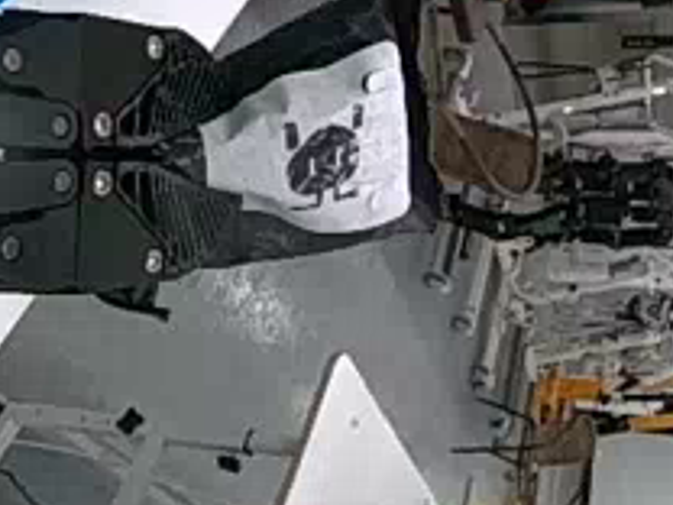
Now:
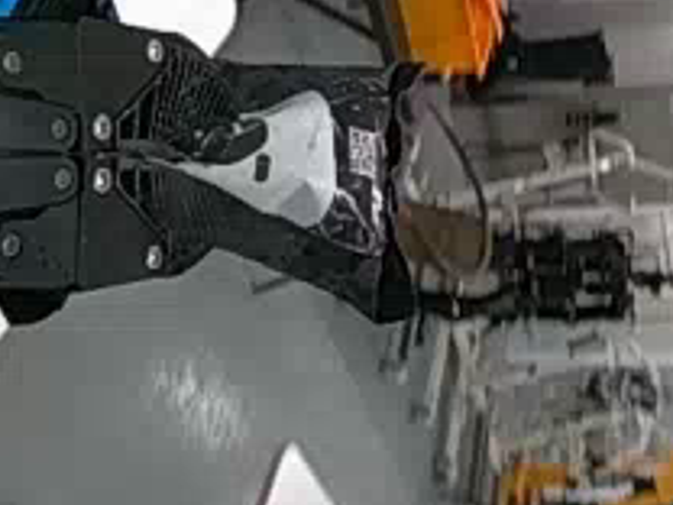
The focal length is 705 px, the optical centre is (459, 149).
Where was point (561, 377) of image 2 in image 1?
[600, 296]
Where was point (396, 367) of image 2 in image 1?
[440, 279]
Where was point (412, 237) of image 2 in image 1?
[462, 152]
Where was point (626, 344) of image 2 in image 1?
[668, 269]
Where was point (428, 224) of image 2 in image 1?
[478, 141]
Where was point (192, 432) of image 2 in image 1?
[247, 330]
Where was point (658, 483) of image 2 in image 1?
out of view
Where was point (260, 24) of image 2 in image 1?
out of view
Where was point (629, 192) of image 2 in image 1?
out of view
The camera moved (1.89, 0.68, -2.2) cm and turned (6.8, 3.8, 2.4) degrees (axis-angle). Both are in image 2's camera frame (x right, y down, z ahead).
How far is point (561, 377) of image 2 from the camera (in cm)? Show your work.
In image 1: (600, 296)
Lens distortion: small
With the camera's turn undone = (600, 296) rotated by (-6.8, -3.8, -2.4) degrees = (564, 378)
Parallax in x = 564 − 561 = 3 px, too small to triangulate
Estimated depth ≈ 500.1 cm
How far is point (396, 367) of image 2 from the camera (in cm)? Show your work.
In image 1: (440, 279)
Lens distortion: small
With the camera's turn undone = (440, 279) rotated by (-6.8, -3.8, -2.4) degrees = (399, 370)
Parallax in x = 399 − 396 = 3 px, too small to triangulate
Estimated depth ≈ 340.8 cm
